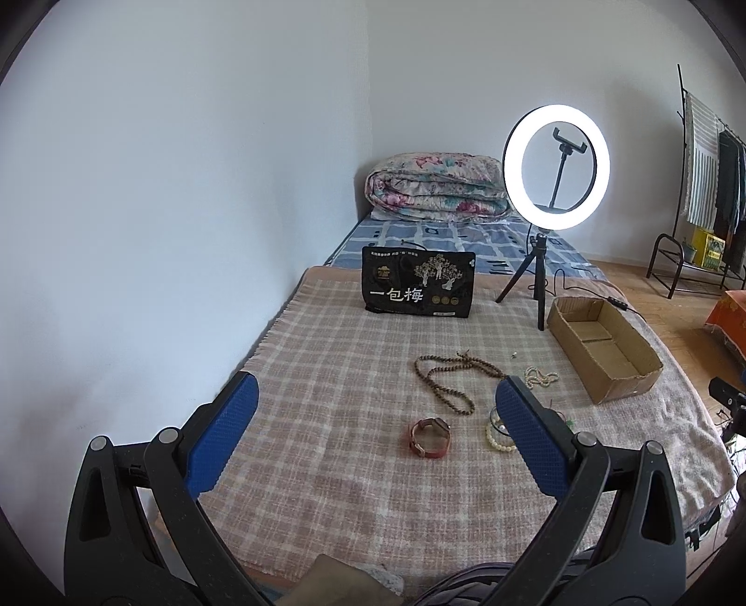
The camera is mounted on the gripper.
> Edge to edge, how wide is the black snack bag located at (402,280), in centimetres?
Approximately 14 centimetres.
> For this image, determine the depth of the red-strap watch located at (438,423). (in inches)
Approximately 14 inches.
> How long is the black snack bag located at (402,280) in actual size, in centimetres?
Approximately 23 centimetres.
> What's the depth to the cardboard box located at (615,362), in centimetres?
Approximately 41 centimetres.
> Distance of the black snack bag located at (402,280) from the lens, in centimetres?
Approximately 60 centimetres.
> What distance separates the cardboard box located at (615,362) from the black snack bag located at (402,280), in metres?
Approximately 0.49 metres.
